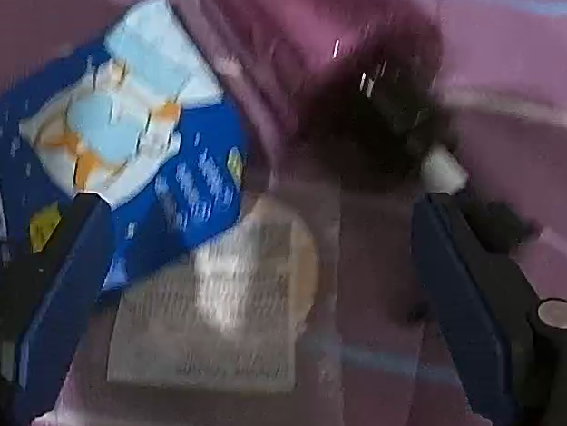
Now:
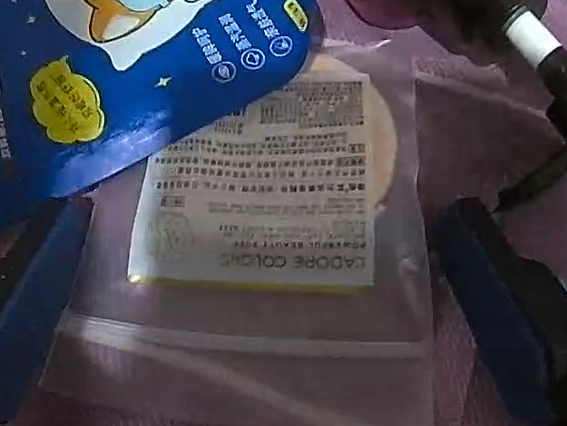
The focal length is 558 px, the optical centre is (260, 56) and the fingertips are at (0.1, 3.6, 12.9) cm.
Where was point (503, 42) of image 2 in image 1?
[418, 176]
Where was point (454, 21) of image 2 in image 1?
[377, 160]
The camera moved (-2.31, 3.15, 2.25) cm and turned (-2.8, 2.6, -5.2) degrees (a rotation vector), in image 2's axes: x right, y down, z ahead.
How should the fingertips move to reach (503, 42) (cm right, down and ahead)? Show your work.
Match in image 1: (418, 176)
Lens distortion: significant, but it mostly cancels in the depth
Without the rotation = (418, 176) rotated by (2.8, -2.6, 5.2) degrees = (380, 159)
Disparity in x = 380 - 503 = -123 px
Pixels from centre = 380 - 260 = 120 px
Depth = (focal length * move right - pixels from centre * move ahead) / disparity = (558 * (-2.31) - 120 * 2.25) / (-123) = (-1288.98 - 270) / (-123) = -1558.98 / (-123) = 12.7 cm
Right of the camera: about 5.9 cm
Down from the camera: about -0.4 cm
From the fingertips = (right, down, depth) - fingertips = (5.9, -0.4, 12.7) - (0.1, 3.6, 12.9) = (5.8, -4.0, -0.2) cm
If I closed now, would that point be between the fingertips? no
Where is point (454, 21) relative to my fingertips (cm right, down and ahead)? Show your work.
Match in image 1: (377, 160)
Lens distortion: small
Without the rotation = (377, 160) rotated by (2.8, -2.6, 5.2) degrees = (341, 140)
Disparity in y = 140 - 21 = 119 px
Pixels from centre = 140 - 56 = 84 px
Depth = (focal length * move down - pixels from centre * move ahead) / disparity = (558 * 3.15 - 84 * 2.25) / 119 = (1757.7 - 189) / 119 = 1568.7 / 119 = 13.2 cm
Right of the camera: about 4.8 cm
Down from the camera: about -0.9 cm
From the fingertips = (right, down, depth) - fingertips = (4.8, -0.9, 13.2) - (0.1, 3.6, 12.9) = (4.7, -4.5, 0.3) cm
If I closed now, would that point be between the fingertips? no
